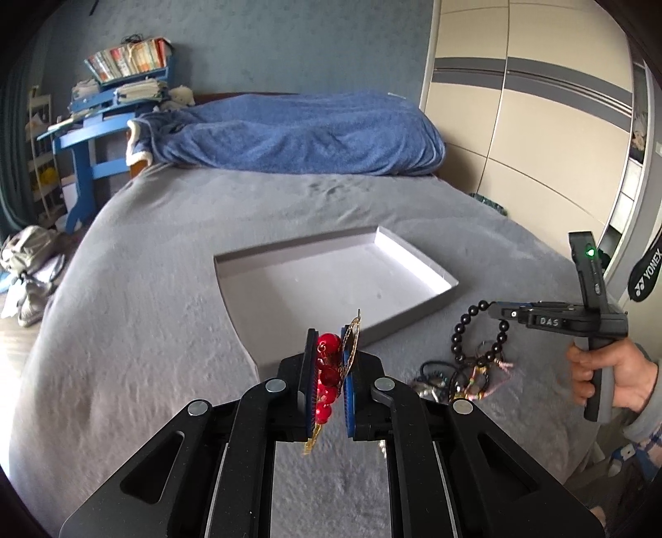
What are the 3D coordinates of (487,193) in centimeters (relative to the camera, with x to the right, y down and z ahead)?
(99.9, -51.4, 135.4)

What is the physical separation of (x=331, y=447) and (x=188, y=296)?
24.9cm

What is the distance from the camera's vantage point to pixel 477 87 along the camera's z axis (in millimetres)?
1165

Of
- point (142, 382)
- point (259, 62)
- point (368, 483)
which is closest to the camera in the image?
point (368, 483)

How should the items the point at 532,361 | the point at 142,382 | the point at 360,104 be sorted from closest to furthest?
the point at 142,382 → the point at 532,361 → the point at 360,104

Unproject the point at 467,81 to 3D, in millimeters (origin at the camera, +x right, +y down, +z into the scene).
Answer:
(967, -1361, 1220)

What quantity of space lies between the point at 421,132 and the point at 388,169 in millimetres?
259

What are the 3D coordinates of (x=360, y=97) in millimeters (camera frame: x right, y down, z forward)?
(154, -923, 1095)

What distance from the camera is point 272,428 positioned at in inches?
2.37

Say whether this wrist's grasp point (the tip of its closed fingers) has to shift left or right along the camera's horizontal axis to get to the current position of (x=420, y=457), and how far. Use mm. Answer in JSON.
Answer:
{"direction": "right", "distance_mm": 20}

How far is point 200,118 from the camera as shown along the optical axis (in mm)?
924

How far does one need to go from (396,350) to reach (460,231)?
1.533 ft

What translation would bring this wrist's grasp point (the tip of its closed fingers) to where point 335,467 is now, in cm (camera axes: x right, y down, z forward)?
(0.4, 11.9, 2.9)

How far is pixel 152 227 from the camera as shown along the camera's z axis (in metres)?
0.425

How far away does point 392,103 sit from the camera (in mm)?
1054

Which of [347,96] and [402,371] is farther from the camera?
[347,96]

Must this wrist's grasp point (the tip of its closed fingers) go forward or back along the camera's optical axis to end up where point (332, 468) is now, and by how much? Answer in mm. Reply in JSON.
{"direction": "forward", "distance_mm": 28}

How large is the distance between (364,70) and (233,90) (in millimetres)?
943

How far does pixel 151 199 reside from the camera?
0.523 m

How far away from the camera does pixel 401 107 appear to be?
1030 mm

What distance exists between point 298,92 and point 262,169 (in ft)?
3.259

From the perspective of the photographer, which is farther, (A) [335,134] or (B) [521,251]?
(A) [335,134]

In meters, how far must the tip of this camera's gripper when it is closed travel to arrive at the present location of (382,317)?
0.191

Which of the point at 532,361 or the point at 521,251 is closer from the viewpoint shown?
the point at 532,361

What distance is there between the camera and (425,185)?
96.2 cm

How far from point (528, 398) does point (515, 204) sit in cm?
138.9

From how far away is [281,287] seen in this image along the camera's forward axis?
33.4 cm
